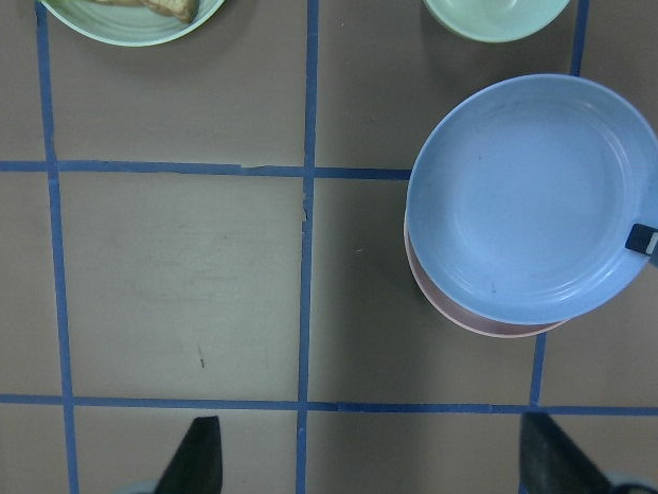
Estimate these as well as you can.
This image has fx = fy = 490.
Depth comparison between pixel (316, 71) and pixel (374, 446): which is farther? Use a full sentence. Comparing pixel (374, 446) and pixel (316, 71), the more distant object is pixel (374, 446).
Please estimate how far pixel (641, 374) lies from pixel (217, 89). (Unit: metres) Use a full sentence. Going straight from pixel (641, 374) to pixel (217, 89) covers 0.519 meters.
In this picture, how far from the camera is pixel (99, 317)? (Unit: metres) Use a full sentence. Along the camera's viewing axis, pixel (99, 317) is 0.499 meters out.
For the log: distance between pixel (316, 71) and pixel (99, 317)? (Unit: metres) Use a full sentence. Pixel (316, 71) and pixel (99, 317) are 0.326 meters apart.
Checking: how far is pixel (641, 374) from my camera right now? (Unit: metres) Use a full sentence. The depth of pixel (641, 374) is 0.513 meters.
